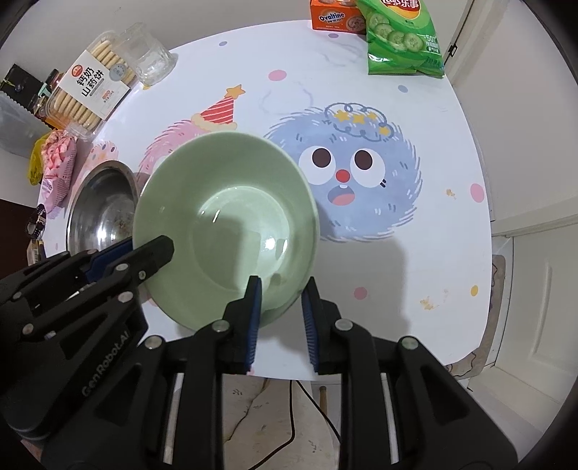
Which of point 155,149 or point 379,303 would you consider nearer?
point 379,303

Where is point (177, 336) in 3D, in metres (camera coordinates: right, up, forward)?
(-0.125, -0.133, 0.227)

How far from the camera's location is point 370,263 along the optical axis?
0.206 meters

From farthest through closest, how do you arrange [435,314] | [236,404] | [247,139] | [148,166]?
[236,404] > [148,166] > [435,314] > [247,139]

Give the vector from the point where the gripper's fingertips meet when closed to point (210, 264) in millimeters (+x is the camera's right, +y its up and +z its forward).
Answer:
(-52, 10, 27)

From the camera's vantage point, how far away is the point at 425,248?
0.197 meters

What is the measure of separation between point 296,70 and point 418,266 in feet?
0.953

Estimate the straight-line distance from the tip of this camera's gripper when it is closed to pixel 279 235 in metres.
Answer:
0.037

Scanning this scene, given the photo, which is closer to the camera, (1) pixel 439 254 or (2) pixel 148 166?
(1) pixel 439 254

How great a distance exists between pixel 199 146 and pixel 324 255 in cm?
15.1

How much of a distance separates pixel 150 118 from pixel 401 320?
442 mm

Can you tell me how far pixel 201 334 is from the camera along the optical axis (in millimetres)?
69

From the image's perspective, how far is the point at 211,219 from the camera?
0.521 ft

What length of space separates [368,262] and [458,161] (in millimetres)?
177

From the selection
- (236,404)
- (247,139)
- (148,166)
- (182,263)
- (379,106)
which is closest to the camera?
(247,139)

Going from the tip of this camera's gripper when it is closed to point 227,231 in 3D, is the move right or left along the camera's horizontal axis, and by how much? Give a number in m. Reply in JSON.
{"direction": "left", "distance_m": 0.039}

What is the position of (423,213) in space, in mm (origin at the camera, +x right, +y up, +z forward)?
(154, 15, 202)

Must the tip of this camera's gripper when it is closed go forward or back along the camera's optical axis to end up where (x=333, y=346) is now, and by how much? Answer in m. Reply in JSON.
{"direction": "back", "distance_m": 0.061}

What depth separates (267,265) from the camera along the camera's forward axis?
5.87 inches

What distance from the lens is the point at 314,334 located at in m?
0.076

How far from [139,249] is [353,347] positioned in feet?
0.387

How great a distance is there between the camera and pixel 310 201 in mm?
111

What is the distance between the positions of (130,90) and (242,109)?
292 millimetres

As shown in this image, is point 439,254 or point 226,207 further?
point 439,254

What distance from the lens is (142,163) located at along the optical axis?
0.889 feet

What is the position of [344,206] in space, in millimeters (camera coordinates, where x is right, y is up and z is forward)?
(65, 21, 217)

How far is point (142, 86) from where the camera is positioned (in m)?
0.309
